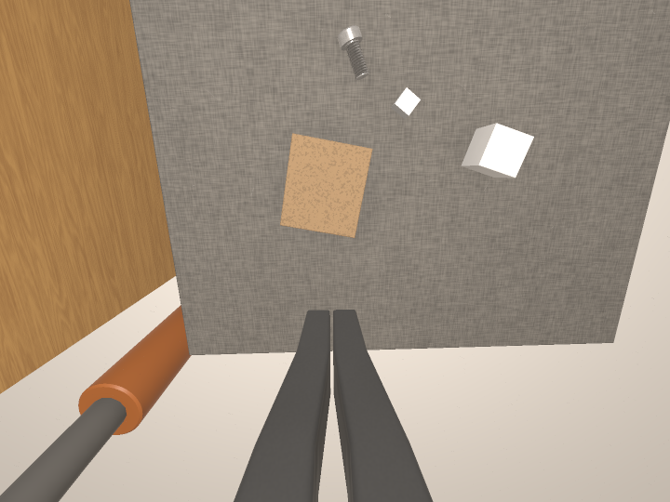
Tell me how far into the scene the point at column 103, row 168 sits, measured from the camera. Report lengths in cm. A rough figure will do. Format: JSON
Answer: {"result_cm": 55}
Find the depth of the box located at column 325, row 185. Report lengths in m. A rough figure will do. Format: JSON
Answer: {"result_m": 0.34}
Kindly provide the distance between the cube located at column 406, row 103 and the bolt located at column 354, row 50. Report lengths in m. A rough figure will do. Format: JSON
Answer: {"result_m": 0.08}
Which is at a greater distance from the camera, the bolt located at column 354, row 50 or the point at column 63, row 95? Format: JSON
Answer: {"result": "point at column 63, row 95"}
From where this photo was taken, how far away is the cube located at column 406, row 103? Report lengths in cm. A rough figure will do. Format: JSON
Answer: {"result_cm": 32}
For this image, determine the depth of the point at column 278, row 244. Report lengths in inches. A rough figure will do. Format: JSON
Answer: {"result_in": 15}
